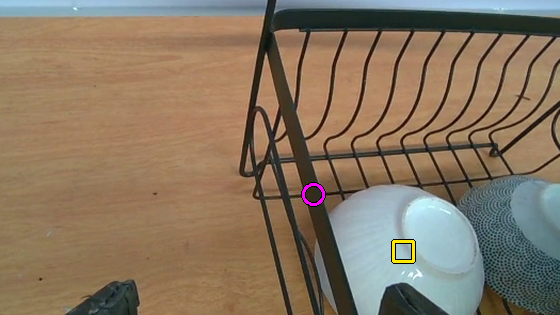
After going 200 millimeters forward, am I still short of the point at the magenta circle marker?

No.

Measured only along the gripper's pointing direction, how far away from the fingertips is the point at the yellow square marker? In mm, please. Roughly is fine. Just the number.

135

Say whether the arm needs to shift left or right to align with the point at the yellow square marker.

right

